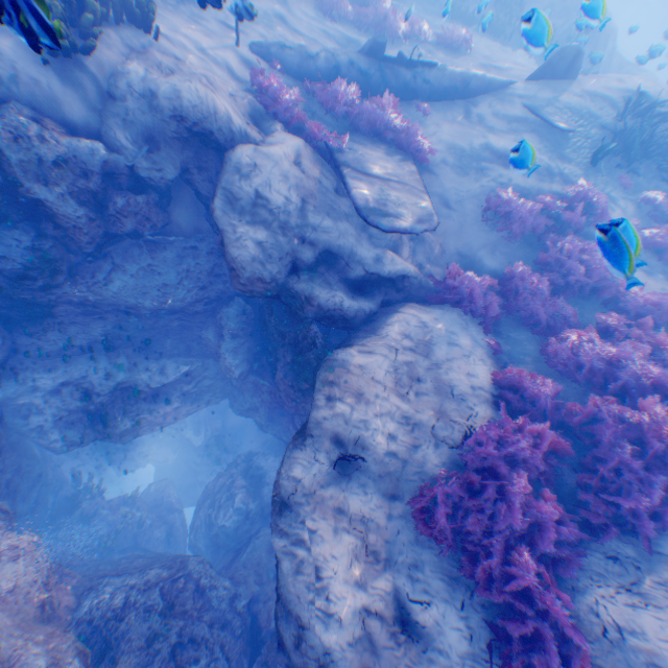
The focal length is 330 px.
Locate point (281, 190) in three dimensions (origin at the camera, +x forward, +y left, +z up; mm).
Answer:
(6914, 1091, 2971)

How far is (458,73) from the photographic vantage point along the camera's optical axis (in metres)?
10.1

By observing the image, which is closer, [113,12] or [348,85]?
[113,12]

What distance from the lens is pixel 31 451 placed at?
30.0 ft

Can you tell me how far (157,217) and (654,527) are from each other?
413 inches

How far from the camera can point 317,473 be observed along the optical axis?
5484 millimetres

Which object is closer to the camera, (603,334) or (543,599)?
(543,599)

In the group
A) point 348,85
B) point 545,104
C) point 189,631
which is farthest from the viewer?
point 545,104

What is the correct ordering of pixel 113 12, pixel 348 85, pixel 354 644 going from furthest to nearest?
pixel 348 85 → pixel 113 12 → pixel 354 644

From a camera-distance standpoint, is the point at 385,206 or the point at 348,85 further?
the point at 348,85

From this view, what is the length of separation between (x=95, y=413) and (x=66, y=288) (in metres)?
3.86

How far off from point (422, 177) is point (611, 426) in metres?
7.05

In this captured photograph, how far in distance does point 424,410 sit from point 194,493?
1377cm

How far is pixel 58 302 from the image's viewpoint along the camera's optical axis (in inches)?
298

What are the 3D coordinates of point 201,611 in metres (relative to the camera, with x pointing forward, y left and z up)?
(6.64, 2.62, -5.51)

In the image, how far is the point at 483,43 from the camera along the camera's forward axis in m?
14.0

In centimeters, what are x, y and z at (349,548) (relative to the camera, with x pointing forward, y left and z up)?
(520, -24, -334)

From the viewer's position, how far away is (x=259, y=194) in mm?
6762

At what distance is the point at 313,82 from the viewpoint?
8.78 m

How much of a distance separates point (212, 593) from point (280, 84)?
1134 cm

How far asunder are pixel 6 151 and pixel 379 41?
29.9 ft

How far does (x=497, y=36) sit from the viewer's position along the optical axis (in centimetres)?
1544

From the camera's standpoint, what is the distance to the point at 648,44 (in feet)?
164
